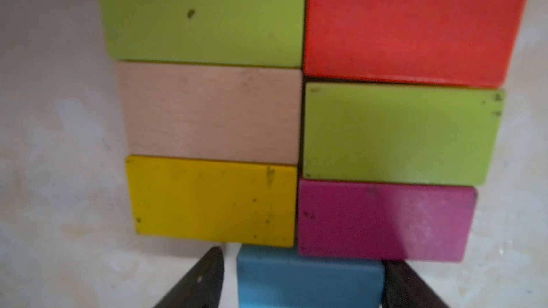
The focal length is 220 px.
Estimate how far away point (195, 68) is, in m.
0.066
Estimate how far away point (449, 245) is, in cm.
7.7
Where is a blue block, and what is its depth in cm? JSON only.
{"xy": [307, 286], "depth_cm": 8.4}
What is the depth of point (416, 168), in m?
0.071
